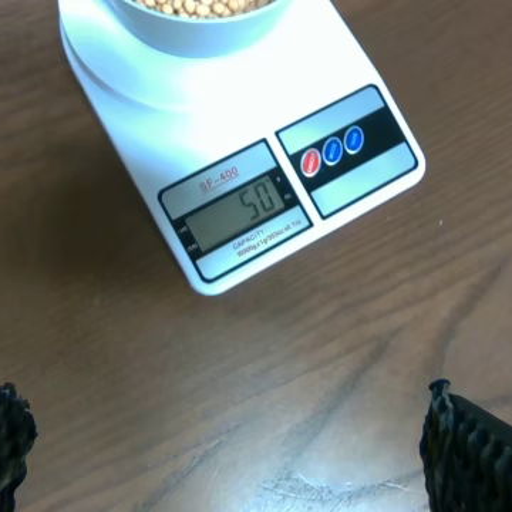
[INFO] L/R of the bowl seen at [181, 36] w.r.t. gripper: Left
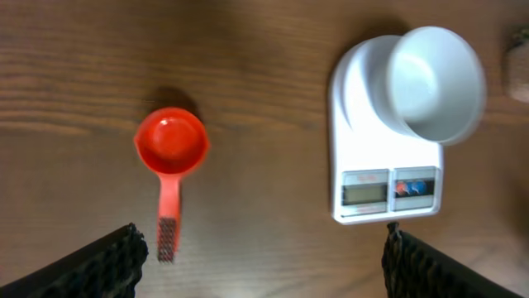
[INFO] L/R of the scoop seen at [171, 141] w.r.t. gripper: Left
